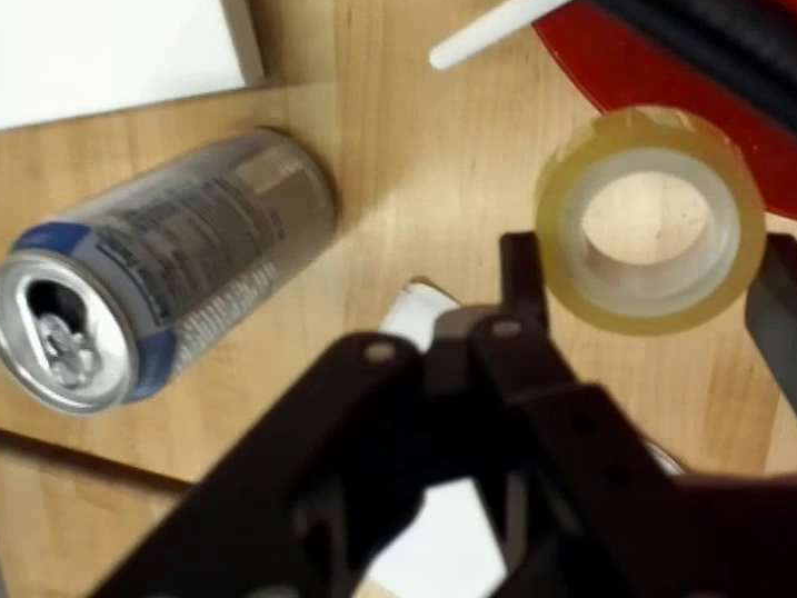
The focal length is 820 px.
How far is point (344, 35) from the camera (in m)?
0.321
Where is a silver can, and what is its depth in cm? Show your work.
Pixel: (202, 236)
Endpoints: (122, 184), (204, 350)
Span in pixels = √((204 - 122)² + (350 - 184)²) = 185 px
Real span ≈ 6.3 cm
Depth = focal length × real span / span in pixels = 820 × 6.3 / 185 = 27.9 cm
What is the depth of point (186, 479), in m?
0.432
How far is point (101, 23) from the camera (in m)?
0.311
